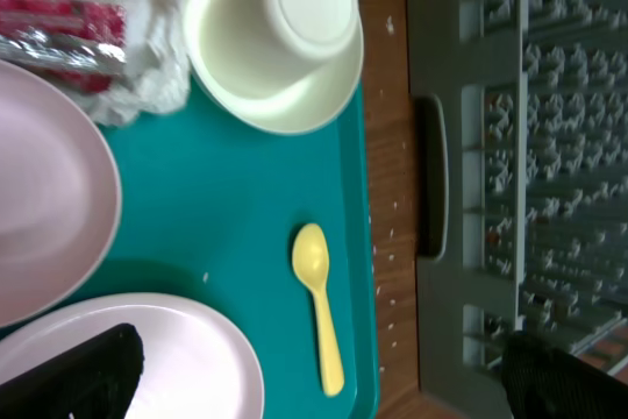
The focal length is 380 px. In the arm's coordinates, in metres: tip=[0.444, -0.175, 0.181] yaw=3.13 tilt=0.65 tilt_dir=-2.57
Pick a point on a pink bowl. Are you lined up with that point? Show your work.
Pink bowl: pixel (34, 170)
Spot straight below the gripper: (172, 233)
Gap right in the image ≈ -0.071 m
Gap up in the image ≈ 0.041 m
Image right, in the arm's axes = (cos(yaw), sin(yaw)) = (cos(3.13), sin(3.13)) = (-1.000, 0.012)
Image up, in the arm's axes = (-sin(yaw), cos(yaw)) = (-0.012, -1.000)
Move = gap right × image right + gap up × image up = -0.071 × (-1.000, 0.012) + 0.041 × (-0.012, -1.000) = (0.071, -0.042) m
Target = tip + move = (0.444, -0.175) + (0.071, -0.042) = (0.515, -0.217) m
Distance to move = √(0.071² + (-0.042)²) = 0.082 m
Lined up (within 0.02 m)? 0.082 ≥ 0.02, so no
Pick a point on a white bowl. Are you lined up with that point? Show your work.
White bowl: pixel (290, 112)
Spot straight below the gripper: (172, 233)
Gap right in the image ≈ 0.061 m
Gap up in the image ≈ 0.078 m
Image right, in the arm's axes = (cos(yaw), sin(yaw)) = (cos(3.13), sin(3.13)) = (-1.000, 0.012)
Image up, in the arm's axes = (-sin(yaw), cos(yaw)) = (-0.012, -1.000)
Move = gap right × image right + gap up × image up = 0.061 × (-1.000, 0.012) + 0.078 × (-0.012, -1.000) = (-0.062, -0.077) m
Target = tip + move = (0.444, -0.175) + (-0.062, -0.077) = (0.382, -0.252) m
Distance to move = √((-0.062)² + (-0.077)²) = 0.099 m
Lined up (within 0.02 m)? 0.099 ≥ 0.02, so no
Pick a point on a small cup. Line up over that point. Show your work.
Small cup: pixel (271, 40)
Spot straight below the gripper: (172, 233)
Gap right in the image ≈ 0.034 m
Gap up in the image ≈ 0.106 m
Image right, in the arm's axes = (cos(yaw), sin(yaw)) = (cos(3.13), sin(3.13)) = (-1.000, 0.012)
Image up, in the arm's axes = (-sin(yaw), cos(yaw)) = (-0.012, -1.000)
Move = gap right × image right + gap up × image up = 0.034 × (-1.000, 0.012) + 0.106 × (-0.012, -1.000) = (-0.035, -0.106) m
Target = tip + move = (0.444, -0.175) + (-0.035, -0.106) = (0.409, -0.281) m
Distance to move = √((-0.035)² + (-0.106)²) = 0.112 m
Lined up already (within 0.02 m)? 0.112 ≥ 0.02, so no
